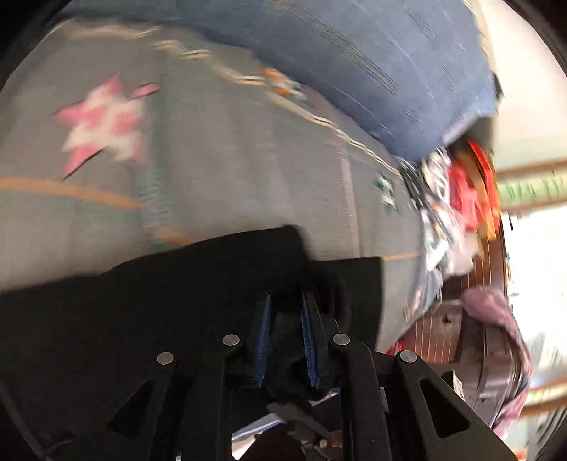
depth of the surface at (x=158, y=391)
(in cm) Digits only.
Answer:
4.5
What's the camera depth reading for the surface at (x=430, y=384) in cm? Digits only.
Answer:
4.6
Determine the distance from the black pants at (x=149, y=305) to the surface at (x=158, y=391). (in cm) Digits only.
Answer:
9.0
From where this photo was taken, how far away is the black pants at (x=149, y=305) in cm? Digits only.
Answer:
12.0
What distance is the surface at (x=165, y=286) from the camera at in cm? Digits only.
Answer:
13.0
